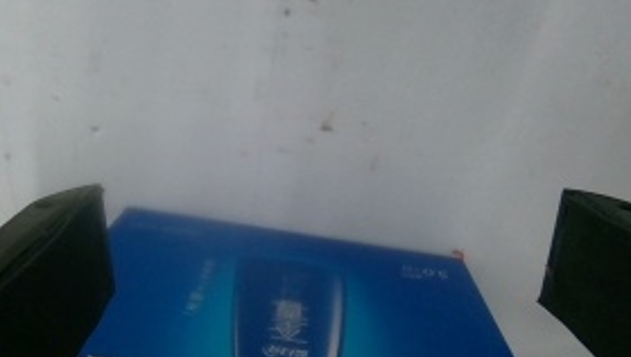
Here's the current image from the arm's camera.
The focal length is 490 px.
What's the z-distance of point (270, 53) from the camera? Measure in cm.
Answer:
Approx. 30.8 cm
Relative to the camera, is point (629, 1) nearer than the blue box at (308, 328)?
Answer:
No
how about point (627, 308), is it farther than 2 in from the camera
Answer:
Yes
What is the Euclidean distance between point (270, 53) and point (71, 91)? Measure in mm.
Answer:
Approx. 135 mm
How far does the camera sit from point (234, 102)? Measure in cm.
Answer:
Approx. 31.9 cm
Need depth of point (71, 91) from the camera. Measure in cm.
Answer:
Approx. 31.4 cm
